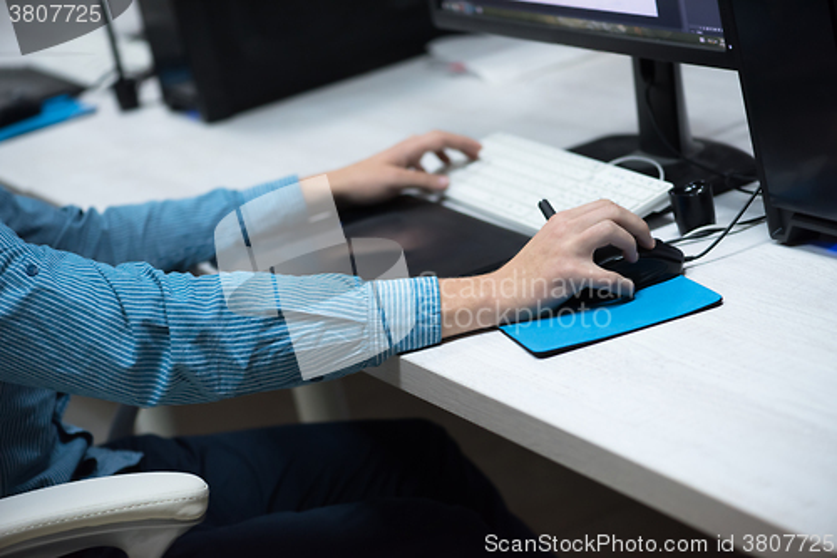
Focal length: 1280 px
**Question:** Give me the longest visible dimension of the black computer mouse. Round it. Answer in a sentence.
**Answer:** I'd say 12 centimeters.

**Question:** Work out whether the white keyboard or the shirt cuff near 409,312 is the more distant one. Tell me briefly.
**Answer:** The white keyboard, by depth.

**Question:** gripper aperture needed for the shirt cuff near 409,312? Round it. Tell me briefly.
**Answer:** Around 7 centimeters, I'd say.

**Question:** what depth is the black computer mouse at
Round it. Tell me briefly.
**Answer:** 138 centimeters from the camera.

